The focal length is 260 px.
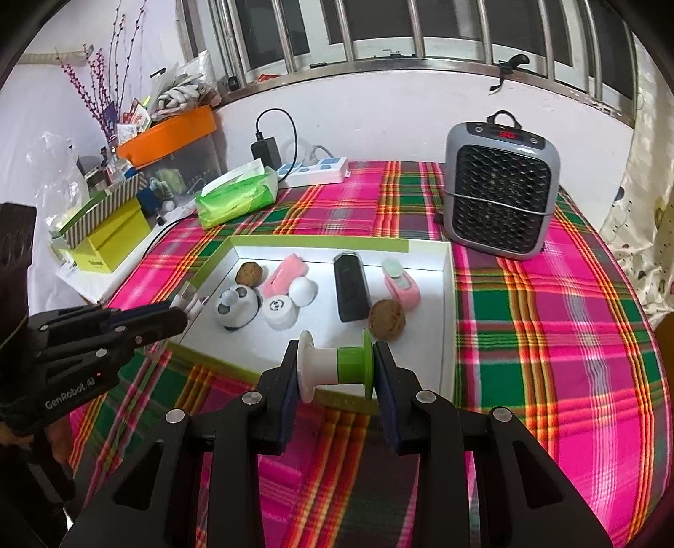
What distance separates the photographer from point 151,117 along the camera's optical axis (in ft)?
1.209

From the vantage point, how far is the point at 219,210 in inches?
15.02

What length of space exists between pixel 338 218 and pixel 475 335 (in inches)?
8.90

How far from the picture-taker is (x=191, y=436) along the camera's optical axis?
0.061m

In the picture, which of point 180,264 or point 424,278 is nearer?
point 424,278

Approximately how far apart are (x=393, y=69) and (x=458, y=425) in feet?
1.813

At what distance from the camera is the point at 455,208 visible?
22.9cm

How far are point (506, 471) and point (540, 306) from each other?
0.205 metres

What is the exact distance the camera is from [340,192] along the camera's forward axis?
0.399 metres

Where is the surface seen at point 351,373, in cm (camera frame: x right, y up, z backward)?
(0.6, -3.6, -10.0)

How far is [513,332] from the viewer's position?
0.174 metres

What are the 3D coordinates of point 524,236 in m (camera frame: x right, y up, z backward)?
(0.183, 0.045, -0.199)

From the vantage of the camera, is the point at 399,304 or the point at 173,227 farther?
the point at 173,227

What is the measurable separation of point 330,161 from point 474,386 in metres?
0.440

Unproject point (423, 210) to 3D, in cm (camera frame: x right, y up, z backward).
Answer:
(11.8, 9.7, -32.3)

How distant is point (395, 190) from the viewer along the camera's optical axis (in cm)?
37.8

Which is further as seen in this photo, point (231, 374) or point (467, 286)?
point (467, 286)

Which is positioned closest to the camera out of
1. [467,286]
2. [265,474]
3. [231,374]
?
[265,474]

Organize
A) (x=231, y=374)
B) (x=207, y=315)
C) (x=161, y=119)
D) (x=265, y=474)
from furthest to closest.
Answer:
1. (x=161, y=119)
2. (x=207, y=315)
3. (x=231, y=374)
4. (x=265, y=474)

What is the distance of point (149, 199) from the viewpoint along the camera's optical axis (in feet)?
1.733

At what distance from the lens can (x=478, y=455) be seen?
0.200 feet

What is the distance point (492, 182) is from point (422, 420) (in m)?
0.213

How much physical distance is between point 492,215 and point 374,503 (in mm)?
252
